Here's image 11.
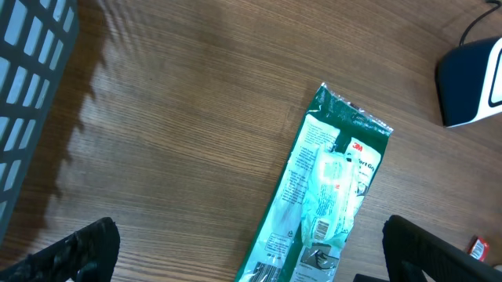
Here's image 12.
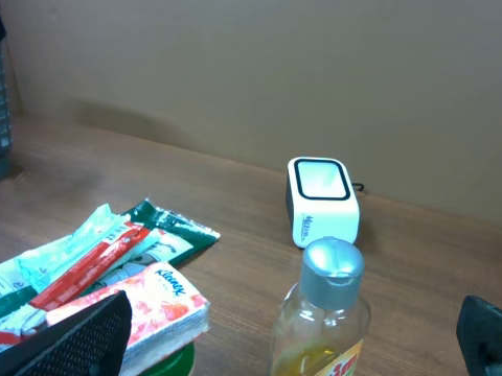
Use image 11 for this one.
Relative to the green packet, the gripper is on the left.
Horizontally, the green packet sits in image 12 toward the left.
